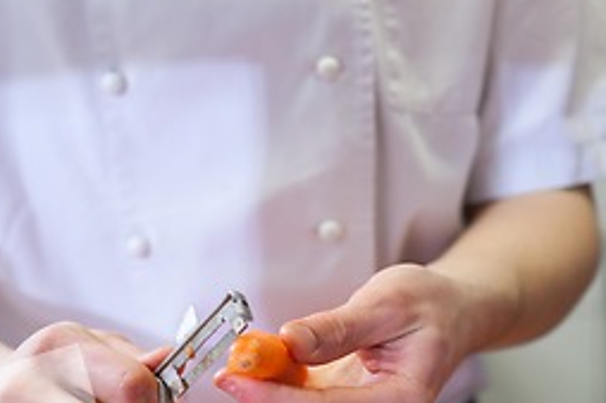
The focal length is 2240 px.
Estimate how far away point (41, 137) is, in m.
1.12
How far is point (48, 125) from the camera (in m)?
1.12
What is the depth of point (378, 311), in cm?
102.7
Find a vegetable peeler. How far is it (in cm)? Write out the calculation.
Pixel: (203, 344)
Endpoints: (163, 394), (246, 299)
Span in pixels = sqrt((246 - 163)^2 + (394 - 299)^2) = 126 px
Physical span: about 5.3 cm
Depth = focal length * physical span / span in pixels = 2240 * 5.3 / 126 = 94.2 cm
